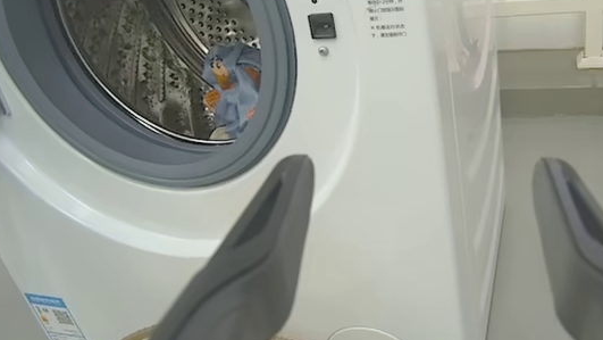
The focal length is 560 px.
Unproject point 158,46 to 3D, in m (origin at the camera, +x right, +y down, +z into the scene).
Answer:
(-0.173, -0.155, 0.725)

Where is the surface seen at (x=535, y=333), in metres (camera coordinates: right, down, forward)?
(0.305, 0.216, 0.700)

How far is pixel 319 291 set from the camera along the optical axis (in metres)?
0.593

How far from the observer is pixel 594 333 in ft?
0.245

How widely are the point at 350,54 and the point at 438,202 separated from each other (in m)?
0.151

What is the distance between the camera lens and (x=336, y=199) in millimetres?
522

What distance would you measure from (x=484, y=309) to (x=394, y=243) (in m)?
0.224

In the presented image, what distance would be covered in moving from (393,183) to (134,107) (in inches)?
14.49

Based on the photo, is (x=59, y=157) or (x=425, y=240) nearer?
(x=425, y=240)

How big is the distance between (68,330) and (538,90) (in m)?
0.979

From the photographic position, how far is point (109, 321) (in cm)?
76.5

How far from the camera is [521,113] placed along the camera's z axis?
3.999ft

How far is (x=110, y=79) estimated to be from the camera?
70.7cm

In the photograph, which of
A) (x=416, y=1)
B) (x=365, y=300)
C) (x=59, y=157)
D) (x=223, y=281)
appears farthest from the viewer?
(x=59, y=157)

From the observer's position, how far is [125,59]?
707 millimetres

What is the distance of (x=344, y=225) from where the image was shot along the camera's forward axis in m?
0.535

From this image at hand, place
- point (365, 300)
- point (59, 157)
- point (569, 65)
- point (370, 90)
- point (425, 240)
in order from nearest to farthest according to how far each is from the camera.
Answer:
point (370, 90) < point (425, 240) < point (365, 300) < point (59, 157) < point (569, 65)

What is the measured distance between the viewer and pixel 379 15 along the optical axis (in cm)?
41.6

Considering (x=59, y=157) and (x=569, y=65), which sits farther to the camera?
(x=569, y=65)

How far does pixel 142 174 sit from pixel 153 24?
8.26 inches

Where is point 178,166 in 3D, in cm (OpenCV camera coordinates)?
(-12.2, -0.5, 60.9)

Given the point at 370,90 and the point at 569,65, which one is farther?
the point at 569,65

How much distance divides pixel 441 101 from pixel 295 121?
14.2 centimetres
